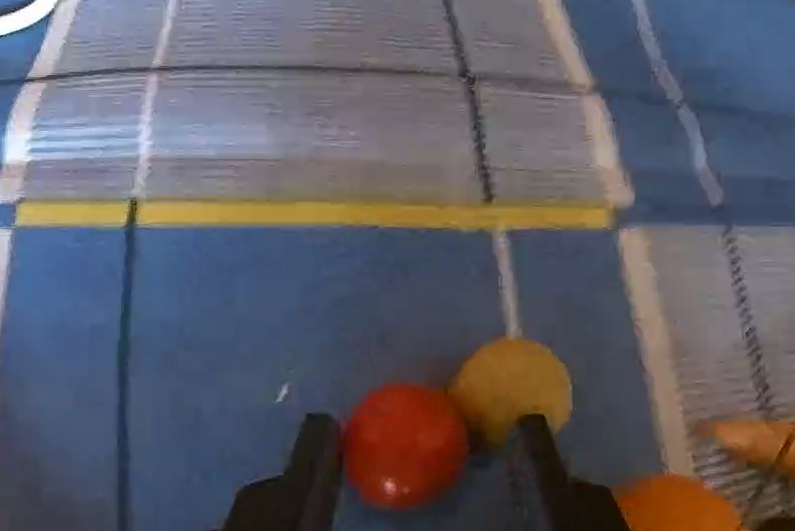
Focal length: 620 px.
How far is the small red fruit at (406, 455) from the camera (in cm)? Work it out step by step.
Real size: about 2.5 cm
Edges: (406, 385), (406, 507)
Apparent size = 507 - 385 = 122 px
Depth = focal length * real size / apparent size = 620 * 2.5 / 122 = 12.7 cm
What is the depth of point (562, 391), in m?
0.13
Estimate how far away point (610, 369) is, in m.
0.15
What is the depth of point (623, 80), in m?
0.20
